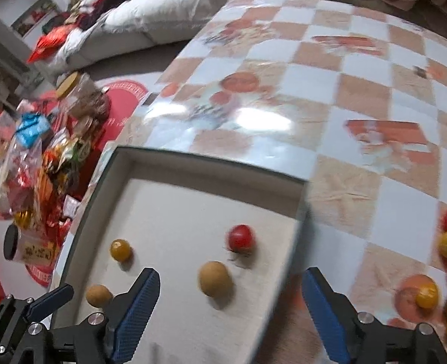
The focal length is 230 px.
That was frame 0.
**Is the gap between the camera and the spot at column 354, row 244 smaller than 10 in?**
yes

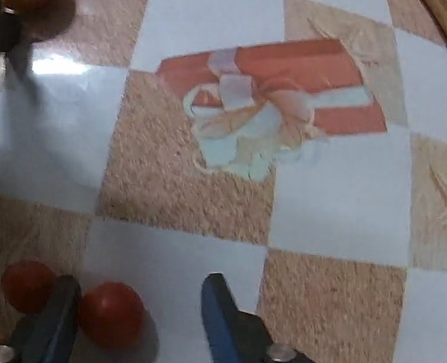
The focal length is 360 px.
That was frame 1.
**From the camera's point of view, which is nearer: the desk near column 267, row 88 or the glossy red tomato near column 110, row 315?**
glossy red tomato

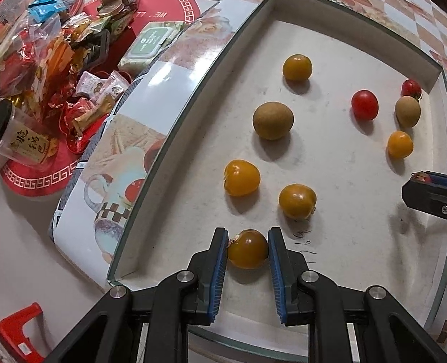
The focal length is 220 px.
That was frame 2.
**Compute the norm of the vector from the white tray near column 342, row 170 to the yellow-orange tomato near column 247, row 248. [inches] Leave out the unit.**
3.4

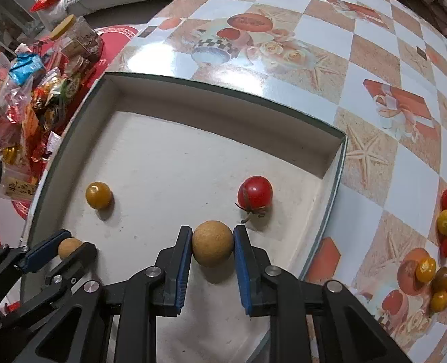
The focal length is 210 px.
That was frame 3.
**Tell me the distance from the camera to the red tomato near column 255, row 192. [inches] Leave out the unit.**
4.8

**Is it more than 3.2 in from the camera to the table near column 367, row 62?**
yes

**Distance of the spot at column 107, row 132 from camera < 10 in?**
yes

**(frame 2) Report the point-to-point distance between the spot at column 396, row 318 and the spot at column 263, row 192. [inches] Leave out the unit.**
4.2

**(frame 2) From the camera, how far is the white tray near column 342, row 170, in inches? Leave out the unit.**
5.5

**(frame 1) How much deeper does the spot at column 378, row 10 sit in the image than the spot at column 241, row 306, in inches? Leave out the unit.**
2.0

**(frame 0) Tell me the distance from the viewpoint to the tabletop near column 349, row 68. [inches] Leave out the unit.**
9.4

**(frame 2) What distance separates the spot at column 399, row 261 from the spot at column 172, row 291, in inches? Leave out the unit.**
6.3

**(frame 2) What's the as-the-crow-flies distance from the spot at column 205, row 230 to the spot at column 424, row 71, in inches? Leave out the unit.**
11.2

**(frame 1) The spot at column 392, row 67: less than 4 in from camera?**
no

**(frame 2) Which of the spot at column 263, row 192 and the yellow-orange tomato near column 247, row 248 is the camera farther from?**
spot at column 263, row 192

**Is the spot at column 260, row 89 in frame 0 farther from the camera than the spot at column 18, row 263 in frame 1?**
yes

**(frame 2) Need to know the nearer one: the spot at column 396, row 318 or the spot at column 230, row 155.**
spot at column 396, row 318

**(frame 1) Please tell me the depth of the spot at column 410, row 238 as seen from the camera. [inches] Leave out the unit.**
5.7

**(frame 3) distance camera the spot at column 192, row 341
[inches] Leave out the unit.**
4.7

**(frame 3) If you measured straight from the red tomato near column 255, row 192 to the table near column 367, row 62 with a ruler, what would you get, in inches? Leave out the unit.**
7.5

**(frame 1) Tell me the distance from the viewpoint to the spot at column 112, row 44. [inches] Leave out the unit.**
5.9

